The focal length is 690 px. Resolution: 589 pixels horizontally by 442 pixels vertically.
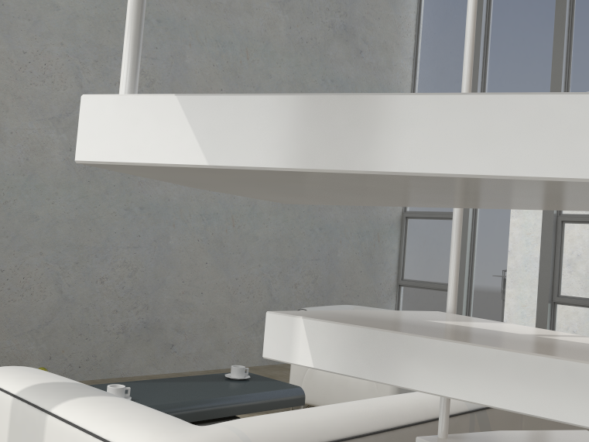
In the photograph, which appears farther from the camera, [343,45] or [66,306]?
[343,45]

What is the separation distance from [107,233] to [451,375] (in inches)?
188

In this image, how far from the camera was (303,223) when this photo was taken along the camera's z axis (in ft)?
21.9

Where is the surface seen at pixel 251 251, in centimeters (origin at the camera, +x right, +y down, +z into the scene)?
(-39, 28, 622)

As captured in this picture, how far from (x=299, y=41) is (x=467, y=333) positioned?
6.07 metres

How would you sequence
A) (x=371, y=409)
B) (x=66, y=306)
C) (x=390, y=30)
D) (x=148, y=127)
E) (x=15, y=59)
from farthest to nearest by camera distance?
1. (x=390, y=30)
2. (x=66, y=306)
3. (x=15, y=59)
4. (x=371, y=409)
5. (x=148, y=127)

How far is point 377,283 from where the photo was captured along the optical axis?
295 inches

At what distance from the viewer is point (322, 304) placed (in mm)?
6892

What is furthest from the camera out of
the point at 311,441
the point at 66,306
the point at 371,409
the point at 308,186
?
the point at 66,306

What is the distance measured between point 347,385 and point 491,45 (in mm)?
4434

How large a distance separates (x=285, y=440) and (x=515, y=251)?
19.1ft

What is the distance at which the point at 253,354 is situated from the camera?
6.27 m

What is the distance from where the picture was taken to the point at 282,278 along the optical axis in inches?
256

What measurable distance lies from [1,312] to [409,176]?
15.5 ft

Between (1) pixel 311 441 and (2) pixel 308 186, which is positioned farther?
(1) pixel 311 441

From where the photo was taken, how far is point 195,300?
229 inches

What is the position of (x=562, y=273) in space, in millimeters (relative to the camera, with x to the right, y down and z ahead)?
(2529, 497, 6420)

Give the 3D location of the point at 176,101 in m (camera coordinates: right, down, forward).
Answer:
(-0.10, -0.10, 0.56)

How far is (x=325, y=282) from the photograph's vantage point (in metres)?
6.91

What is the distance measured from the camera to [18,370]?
6.05 feet

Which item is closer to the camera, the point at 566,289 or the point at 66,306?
the point at 66,306

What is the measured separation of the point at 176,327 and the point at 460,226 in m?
4.82

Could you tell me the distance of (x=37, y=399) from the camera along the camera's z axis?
5.28ft
